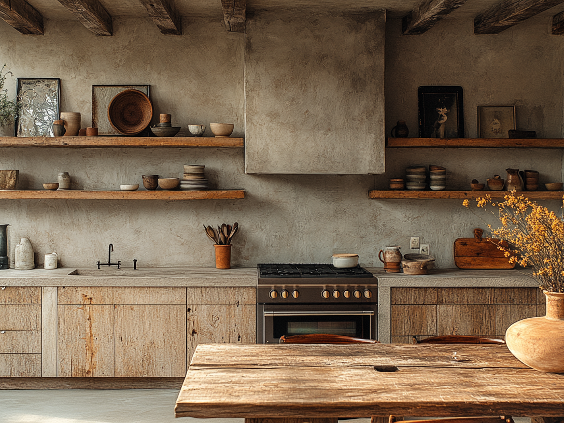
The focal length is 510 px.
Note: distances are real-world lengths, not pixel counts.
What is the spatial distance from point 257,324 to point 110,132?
200 cm

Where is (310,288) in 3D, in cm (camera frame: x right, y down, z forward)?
(21, 56, 373)

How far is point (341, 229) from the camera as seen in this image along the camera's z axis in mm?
4420

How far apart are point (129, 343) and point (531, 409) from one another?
2840mm

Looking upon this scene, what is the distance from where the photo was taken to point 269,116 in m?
3.96

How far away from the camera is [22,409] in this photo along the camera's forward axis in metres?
3.36

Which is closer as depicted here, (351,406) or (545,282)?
(351,406)

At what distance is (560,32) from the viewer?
4.39 metres

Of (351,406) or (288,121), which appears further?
(288,121)

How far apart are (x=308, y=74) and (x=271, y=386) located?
280 centimetres

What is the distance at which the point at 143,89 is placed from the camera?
4.23 meters

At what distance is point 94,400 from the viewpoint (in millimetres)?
3559

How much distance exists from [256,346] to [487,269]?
2.76 metres

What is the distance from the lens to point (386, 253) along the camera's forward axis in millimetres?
4136

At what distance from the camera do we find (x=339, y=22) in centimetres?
401

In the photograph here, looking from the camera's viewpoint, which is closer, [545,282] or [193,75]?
[545,282]

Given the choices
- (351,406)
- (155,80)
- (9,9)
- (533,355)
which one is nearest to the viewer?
(351,406)

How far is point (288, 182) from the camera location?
14.4 feet

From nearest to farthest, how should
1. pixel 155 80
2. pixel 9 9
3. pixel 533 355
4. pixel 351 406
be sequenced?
1. pixel 351 406
2. pixel 533 355
3. pixel 9 9
4. pixel 155 80

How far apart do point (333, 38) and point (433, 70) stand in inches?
39.5

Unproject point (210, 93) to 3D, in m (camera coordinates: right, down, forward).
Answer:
(-0.61, -1.01, 4.30)

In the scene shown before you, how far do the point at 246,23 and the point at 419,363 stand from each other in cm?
294

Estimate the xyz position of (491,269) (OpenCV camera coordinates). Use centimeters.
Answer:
(173, 48, 434)
